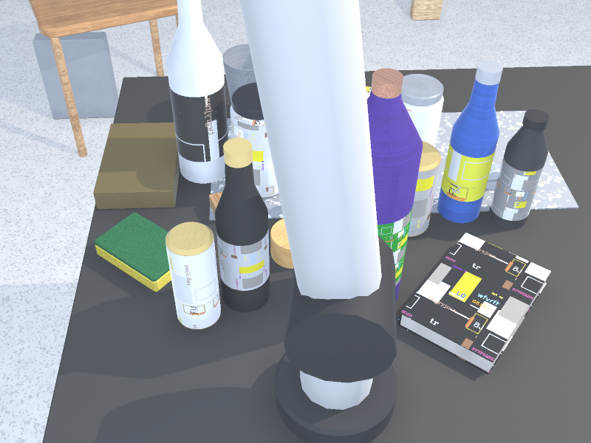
[request] How far away does the bottle located at (471, 149) sit from the point where this was shot?
A. 96 mm
B. 423 mm
C. 889 mm
D. 201 mm
[reply] C. 889 mm
[request] how far apart the bottle located at (471, 149) and the can located at (193, 275)
A. 88 mm
B. 825 mm
C. 391 mm
D. 185 mm
[reply] C. 391 mm
[request] Guess how far the surface at (26, 99) is from the lens.
A. 2546 mm
B. 1631 mm
[reply] A. 2546 mm
[request] what depth is the can located at (193, 275) at
A. 765 mm
B. 1661 mm
[reply] A. 765 mm
[request] What's the depth of the surface at (281, 41) in this frame?
A. 221 mm
B. 440 mm
[reply] B. 440 mm
[request] Estimate the camera's range to the surface at (526, 427).
A. 479 mm
B. 741 mm
[reply] B. 741 mm
[request] How far is the surface at (456, 343) from where the picture was taken?
A. 1609 mm
B. 798 mm
[reply] B. 798 mm
